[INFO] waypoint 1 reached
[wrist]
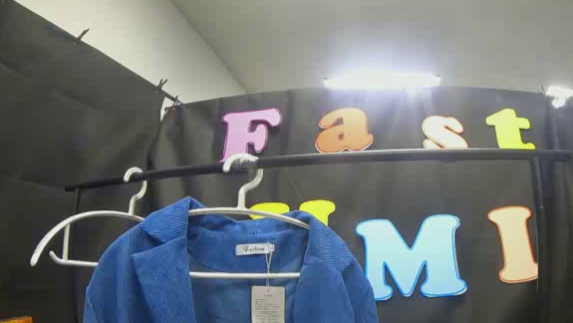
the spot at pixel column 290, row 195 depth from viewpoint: 1.19m.
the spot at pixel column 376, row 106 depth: 1.33m.
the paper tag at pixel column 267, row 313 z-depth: 0.41m.
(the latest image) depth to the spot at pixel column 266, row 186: 1.24m.
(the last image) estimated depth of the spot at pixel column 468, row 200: 0.97m.
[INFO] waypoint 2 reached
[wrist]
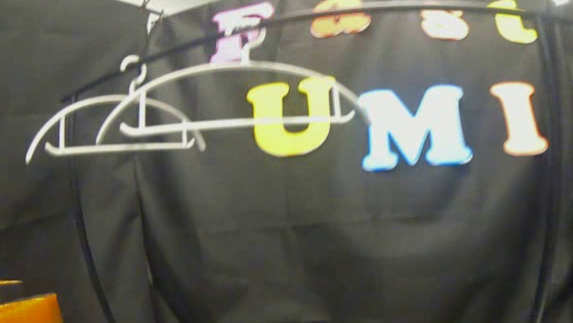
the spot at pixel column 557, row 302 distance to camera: 0.67m.
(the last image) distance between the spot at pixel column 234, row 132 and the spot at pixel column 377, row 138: 0.46m.
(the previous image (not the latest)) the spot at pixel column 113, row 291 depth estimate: 0.33m.
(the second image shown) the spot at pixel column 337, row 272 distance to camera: 0.90m.
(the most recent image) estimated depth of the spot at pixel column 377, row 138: 0.93m.
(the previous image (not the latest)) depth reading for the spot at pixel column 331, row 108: 1.38m.
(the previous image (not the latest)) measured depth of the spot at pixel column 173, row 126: 1.52m.
